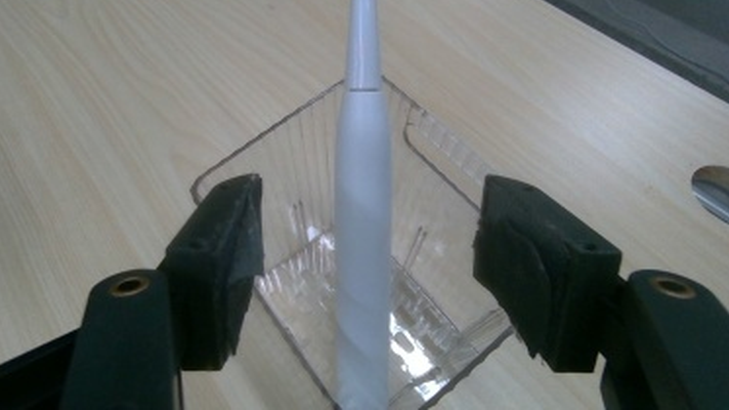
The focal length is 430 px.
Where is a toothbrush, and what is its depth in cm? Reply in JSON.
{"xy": [362, 145], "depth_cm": 16.9}
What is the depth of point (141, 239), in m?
0.266
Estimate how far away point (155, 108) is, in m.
0.327
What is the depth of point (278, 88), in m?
0.339
